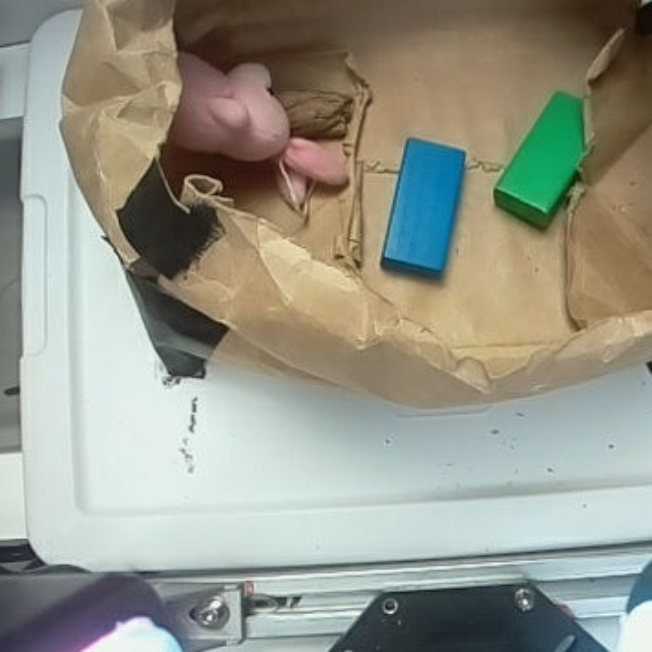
(1) How wide is the blue block at [424, 207] where the fingers would close on it? A rough figure will do. Don't use digits.
Solution: Three centimetres
(2) I'm curious how long the blue block at [424, 207] is. A rough figure will do. Don't use digits.
Solution: Six centimetres
(3) Please compute the straight-line distance between the blue block at [424, 207] and the green block at [539, 176]. A rough figure will do. Don't use digits.
Solution: Six centimetres
